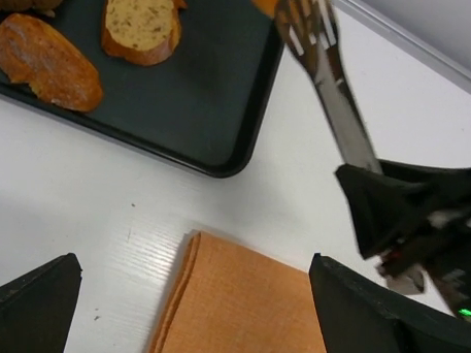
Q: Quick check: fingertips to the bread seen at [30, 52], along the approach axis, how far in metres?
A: I'd say 0.257 m.
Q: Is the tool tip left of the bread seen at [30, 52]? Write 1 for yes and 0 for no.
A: 0
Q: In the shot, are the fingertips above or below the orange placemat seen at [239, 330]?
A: The fingertips appear above the orange placemat seen at [239, 330] in the shot.
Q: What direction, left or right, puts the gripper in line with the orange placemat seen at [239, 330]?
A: Easy: right.
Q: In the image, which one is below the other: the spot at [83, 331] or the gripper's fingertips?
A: In the image, the spot at [83, 331] is below the gripper's fingertips.
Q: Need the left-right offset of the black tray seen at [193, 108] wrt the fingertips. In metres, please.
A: It comes to 0.011 m left.
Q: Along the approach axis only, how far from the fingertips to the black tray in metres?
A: Around 0.283 m forward.
